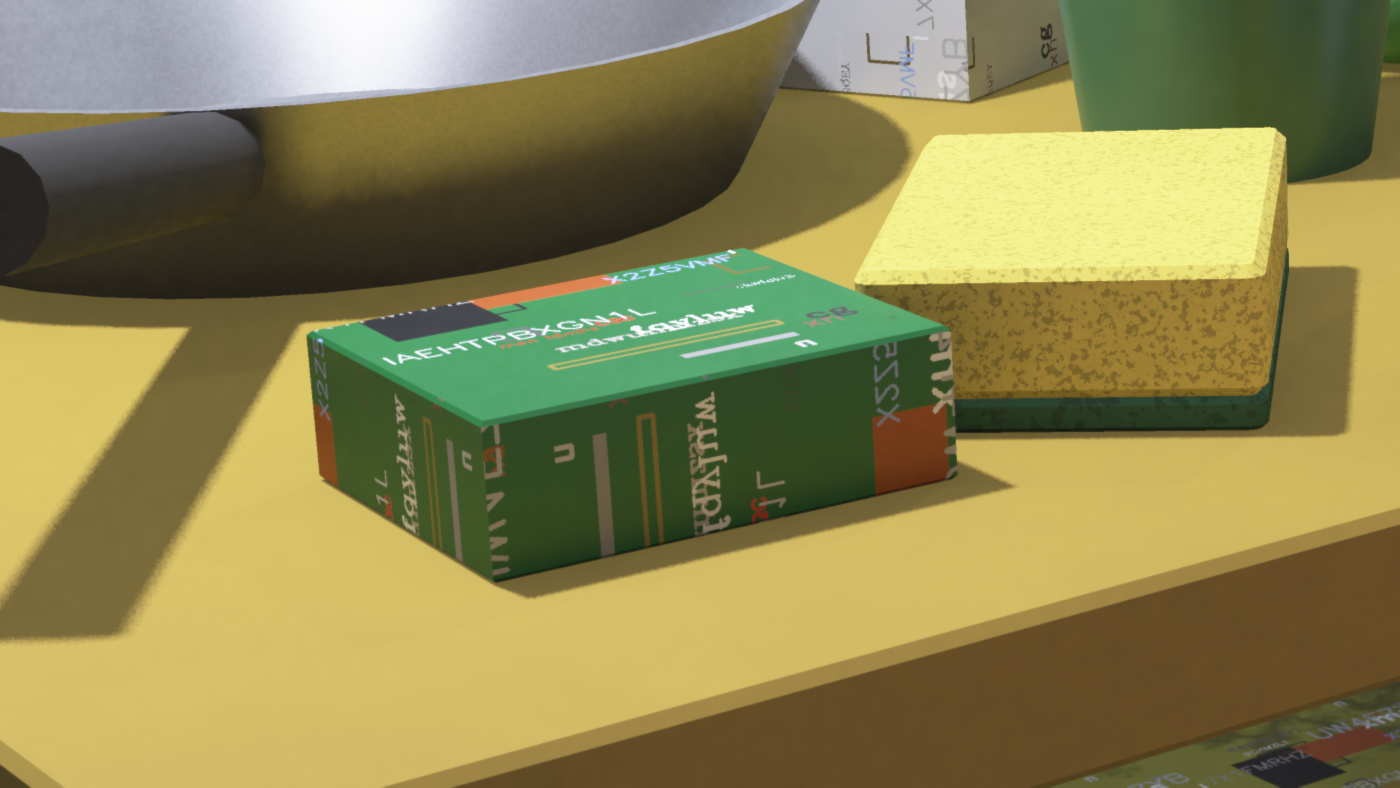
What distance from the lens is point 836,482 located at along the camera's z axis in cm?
66.5

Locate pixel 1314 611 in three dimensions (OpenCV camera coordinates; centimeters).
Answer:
(9.9, 3.5, 63.9)

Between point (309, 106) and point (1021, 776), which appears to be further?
point (309, 106)

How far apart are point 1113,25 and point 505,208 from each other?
14.1 centimetres

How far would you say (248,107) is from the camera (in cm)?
79.2

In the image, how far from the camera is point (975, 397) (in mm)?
701

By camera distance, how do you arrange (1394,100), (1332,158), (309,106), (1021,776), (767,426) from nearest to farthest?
(1021,776) → (767,426) → (309,106) → (1332,158) → (1394,100)

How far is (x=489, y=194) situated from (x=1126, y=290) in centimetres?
17.8

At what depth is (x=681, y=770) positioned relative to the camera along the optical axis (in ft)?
1.905

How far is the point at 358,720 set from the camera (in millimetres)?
583

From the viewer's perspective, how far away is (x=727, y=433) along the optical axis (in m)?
0.653

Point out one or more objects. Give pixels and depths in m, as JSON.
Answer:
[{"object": "box", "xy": [631, 410], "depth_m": 0.643}]

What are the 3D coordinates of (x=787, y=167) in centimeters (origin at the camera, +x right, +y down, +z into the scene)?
(2.0, -5.2, 91.1)

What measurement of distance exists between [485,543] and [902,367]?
3.11 inches

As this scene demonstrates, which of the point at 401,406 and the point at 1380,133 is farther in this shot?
the point at 1380,133

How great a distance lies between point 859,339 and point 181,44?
15.03 inches

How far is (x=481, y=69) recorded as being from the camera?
1.002 meters

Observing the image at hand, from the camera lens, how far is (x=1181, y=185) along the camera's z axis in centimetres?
74.4
